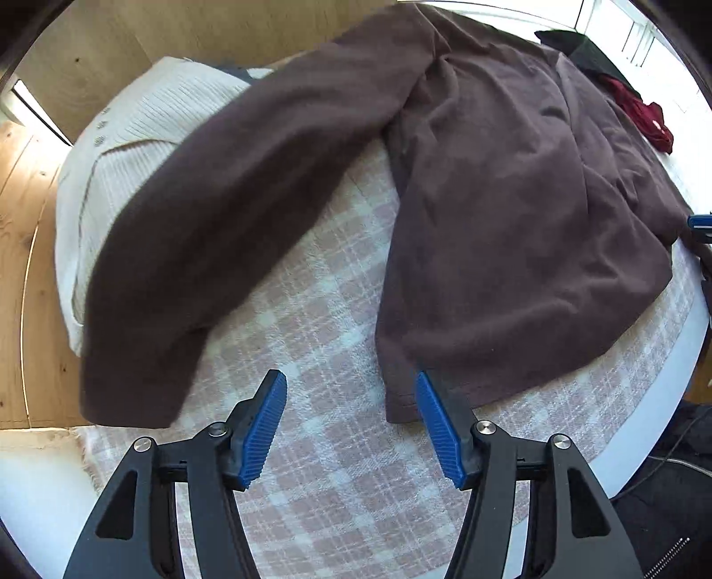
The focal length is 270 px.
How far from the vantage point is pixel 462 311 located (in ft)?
0.545

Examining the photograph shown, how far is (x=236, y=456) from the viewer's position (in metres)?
0.066

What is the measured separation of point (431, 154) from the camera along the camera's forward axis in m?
0.187

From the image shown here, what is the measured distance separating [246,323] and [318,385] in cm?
7.0

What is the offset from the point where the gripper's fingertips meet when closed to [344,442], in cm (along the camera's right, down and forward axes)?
(-0.5, 5.8, 3.3)

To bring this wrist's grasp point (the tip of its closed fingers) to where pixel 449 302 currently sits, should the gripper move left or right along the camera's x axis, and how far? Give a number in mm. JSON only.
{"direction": "right", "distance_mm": 62}

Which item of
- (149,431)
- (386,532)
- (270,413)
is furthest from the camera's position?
(149,431)

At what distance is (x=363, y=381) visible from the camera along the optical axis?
172mm

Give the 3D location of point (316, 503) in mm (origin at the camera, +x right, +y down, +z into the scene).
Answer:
(-25, 141, 154)

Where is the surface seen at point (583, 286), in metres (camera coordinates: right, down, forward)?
(0.179, -0.013, 0.158)

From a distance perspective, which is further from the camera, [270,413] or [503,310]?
[503,310]

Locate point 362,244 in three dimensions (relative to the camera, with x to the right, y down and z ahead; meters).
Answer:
(0.007, -0.041, 0.195)

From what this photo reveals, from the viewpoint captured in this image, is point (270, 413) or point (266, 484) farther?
point (266, 484)

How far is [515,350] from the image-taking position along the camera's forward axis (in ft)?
0.522

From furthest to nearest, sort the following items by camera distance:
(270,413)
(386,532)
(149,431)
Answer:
(149,431)
(386,532)
(270,413)

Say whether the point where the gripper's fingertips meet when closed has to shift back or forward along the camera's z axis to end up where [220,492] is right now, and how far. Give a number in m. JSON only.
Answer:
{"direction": "back", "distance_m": 0.081}

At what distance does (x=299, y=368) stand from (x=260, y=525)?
5.36 inches

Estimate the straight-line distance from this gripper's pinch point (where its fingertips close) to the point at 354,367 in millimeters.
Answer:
45

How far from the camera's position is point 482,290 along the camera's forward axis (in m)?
0.168

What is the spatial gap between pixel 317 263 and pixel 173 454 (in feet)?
0.511

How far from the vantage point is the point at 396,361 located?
164 mm

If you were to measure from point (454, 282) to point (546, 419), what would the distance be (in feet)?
0.409

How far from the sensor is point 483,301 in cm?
16.7

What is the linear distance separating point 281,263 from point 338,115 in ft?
0.394

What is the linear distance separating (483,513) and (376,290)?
0.505 ft

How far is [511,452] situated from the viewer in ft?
0.199
